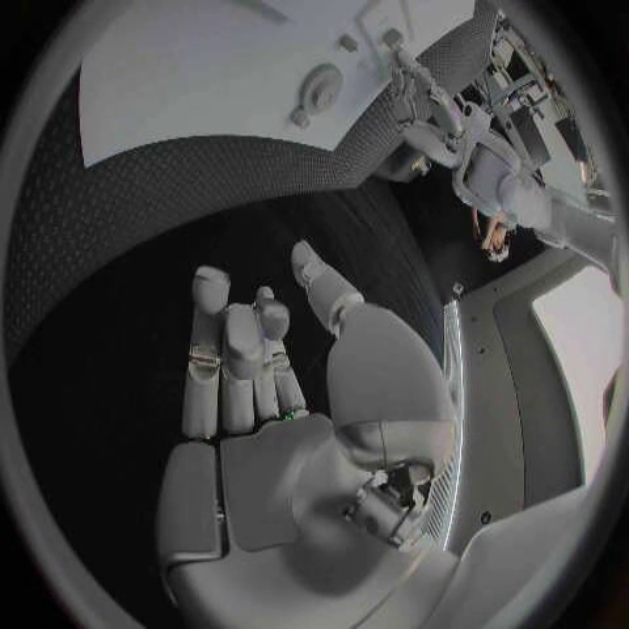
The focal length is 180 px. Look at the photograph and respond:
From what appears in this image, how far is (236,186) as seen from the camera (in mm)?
237

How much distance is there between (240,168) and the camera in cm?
20.9

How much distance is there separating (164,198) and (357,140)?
16.32 inches

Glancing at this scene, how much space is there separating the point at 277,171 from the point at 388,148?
50.1cm

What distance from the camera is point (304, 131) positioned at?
0.721 feet

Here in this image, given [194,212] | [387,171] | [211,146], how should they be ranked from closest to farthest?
[211,146] → [194,212] → [387,171]

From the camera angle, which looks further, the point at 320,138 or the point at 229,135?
the point at 320,138

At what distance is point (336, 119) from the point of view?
0.233 m

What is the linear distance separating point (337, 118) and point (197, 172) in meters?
0.235

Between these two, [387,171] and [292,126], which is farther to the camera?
[387,171]

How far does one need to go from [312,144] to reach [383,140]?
33.0 cm

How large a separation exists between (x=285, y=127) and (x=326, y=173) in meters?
0.259

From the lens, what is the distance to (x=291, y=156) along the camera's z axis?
26.4 cm

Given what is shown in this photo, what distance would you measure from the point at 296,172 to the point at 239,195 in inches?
5.31

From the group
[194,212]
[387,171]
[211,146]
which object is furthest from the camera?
[387,171]

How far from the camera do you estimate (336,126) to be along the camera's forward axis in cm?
24.9

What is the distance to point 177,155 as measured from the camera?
0.399 ft

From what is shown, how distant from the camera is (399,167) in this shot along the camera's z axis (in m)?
1.202

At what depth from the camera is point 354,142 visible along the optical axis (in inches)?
13.50

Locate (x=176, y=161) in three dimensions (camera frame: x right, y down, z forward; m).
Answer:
(-0.138, -0.127, 0.126)

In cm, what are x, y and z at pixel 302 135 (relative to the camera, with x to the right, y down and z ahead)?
(-1.1, -22.6, 22.6)

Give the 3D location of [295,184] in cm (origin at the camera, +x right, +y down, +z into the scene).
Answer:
(-3.1, -23.6, 36.0)
